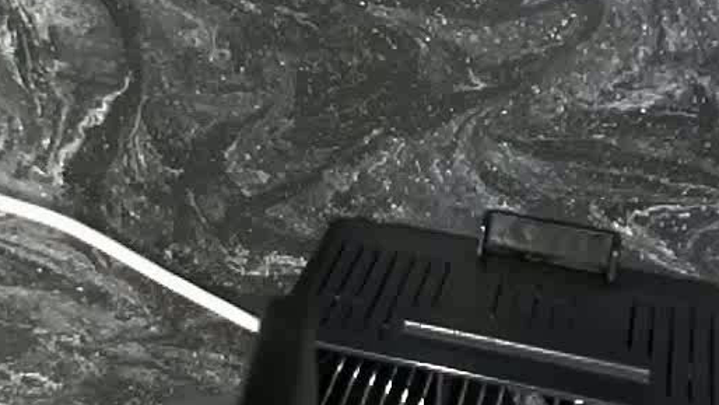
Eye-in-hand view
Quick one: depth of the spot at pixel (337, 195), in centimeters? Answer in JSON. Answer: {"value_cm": 58.6}
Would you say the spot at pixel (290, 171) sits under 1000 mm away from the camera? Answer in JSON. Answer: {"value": true}
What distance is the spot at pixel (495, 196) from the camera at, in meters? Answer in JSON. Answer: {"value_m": 0.558}
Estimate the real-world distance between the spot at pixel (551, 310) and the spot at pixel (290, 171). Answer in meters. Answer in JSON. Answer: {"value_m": 0.169}
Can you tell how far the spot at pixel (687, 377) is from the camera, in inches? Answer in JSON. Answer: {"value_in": 19.0}
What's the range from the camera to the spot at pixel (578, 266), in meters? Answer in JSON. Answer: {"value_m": 0.555}
